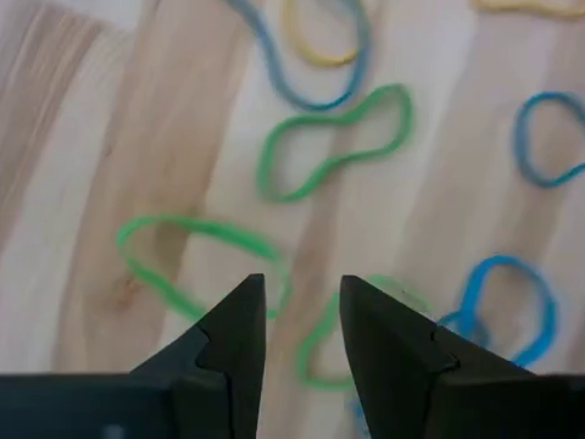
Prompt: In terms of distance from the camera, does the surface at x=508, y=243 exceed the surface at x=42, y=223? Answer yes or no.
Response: yes

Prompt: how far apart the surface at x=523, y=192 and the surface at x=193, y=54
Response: 16.4 centimeters

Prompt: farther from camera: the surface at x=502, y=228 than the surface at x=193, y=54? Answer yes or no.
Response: yes

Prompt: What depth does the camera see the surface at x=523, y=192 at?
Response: 19.5 centimeters

